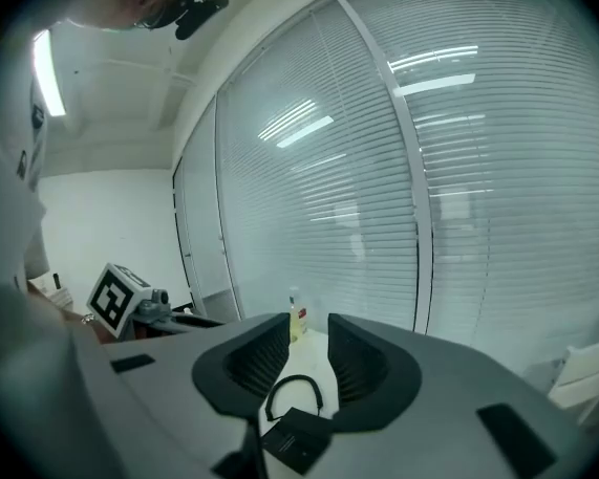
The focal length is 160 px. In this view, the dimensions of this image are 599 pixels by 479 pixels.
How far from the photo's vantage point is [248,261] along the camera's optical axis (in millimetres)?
877

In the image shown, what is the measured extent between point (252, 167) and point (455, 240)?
33.35 inches

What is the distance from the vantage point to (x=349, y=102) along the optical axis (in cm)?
39.5

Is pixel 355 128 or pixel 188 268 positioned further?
pixel 188 268

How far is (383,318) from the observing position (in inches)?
17.46

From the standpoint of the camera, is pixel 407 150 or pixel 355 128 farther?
pixel 355 128

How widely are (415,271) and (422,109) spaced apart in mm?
443

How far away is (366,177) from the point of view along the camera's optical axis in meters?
0.418

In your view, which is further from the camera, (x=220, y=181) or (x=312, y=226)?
(x=220, y=181)

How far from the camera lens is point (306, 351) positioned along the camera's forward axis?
1.572 feet

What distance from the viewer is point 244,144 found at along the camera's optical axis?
75.5 centimetres

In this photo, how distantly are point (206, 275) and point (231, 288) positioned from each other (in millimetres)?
578

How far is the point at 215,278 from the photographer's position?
124.9 cm

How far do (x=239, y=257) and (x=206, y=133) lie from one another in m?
1.093

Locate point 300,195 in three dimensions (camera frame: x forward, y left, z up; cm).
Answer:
(57.9, -0.3, 16.5)

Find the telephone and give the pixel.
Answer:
(295, 443)

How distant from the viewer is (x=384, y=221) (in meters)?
0.407

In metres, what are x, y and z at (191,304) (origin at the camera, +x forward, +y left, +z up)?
(2.422, 1.925, -1.139)
